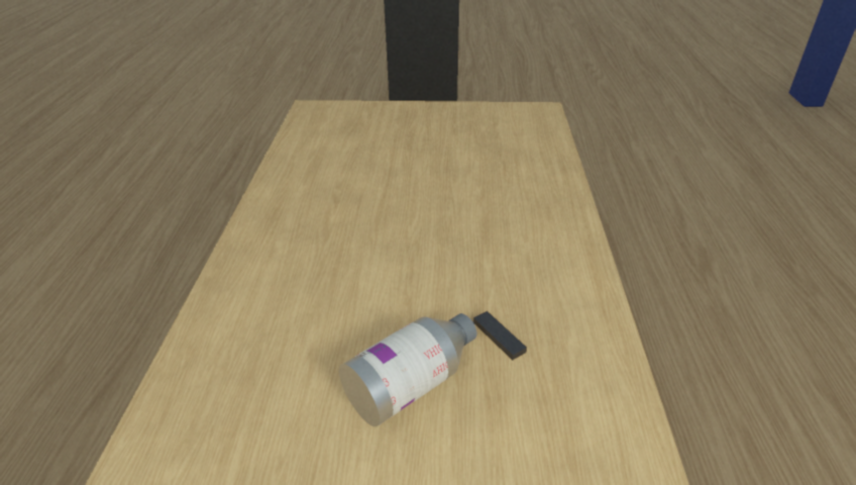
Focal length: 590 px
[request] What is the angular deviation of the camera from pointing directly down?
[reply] 53 degrees
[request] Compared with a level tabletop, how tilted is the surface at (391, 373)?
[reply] 34 degrees
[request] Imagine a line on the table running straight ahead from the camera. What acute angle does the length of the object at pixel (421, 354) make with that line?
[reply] 50 degrees
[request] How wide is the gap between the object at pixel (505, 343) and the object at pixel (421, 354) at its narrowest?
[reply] 30 millimeters
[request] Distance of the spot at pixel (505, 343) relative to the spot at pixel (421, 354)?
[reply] 116 millimeters
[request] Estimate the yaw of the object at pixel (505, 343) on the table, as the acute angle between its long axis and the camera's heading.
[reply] 33 degrees
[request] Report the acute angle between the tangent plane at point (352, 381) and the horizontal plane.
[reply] 90 degrees
